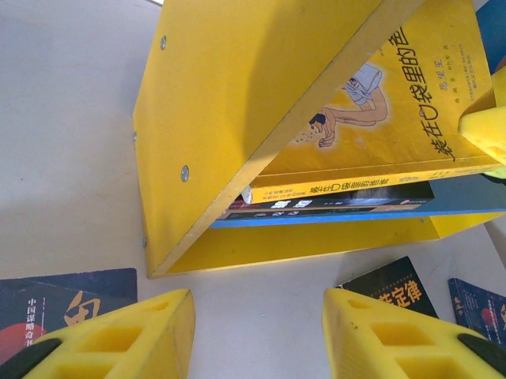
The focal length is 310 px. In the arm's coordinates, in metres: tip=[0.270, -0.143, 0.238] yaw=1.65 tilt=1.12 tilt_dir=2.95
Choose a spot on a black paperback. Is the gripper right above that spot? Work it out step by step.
Black paperback: pixel (340, 199)
Spot straight below the gripper: (126, 364)
Offset right in the image ~ 0.096 m
Offset up in the image ~ 0.096 m
Image right, in the arm's axes = (cos(yaw), sin(yaw)) = (cos(1.65), sin(1.65)) = (-0.079, 0.997)
Image up, in the arm's axes = (-sin(yaw), cos(yaw)) = (-0.997, -0.079)
Move = offset right * image right + offset up * image up = 0.096 * (-0.079, 0.997) + 0.096 * (-0.997, -0.079) = (-0.103, 0.088) m
New position = tip + move = (0.270, -0.143) + (-0.103, 0.088) = (0.167, -0.055) m
Length of the move = sqrt((-0.103)**2 + 0.088**2) = 0.135 m
Lined up (within 0.02 m)? 0.135 >= 0.02, so no
